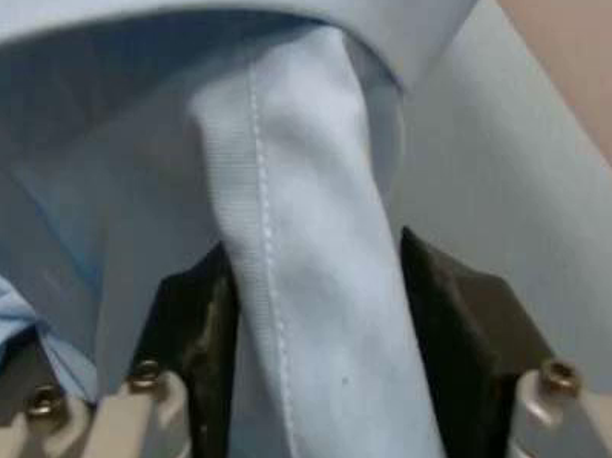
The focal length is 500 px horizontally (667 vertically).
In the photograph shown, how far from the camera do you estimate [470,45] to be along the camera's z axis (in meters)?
0.635

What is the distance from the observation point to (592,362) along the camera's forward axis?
544 mm

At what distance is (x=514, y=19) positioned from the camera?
2.181ft

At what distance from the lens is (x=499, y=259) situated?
610 mm

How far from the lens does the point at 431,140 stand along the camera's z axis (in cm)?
64.0
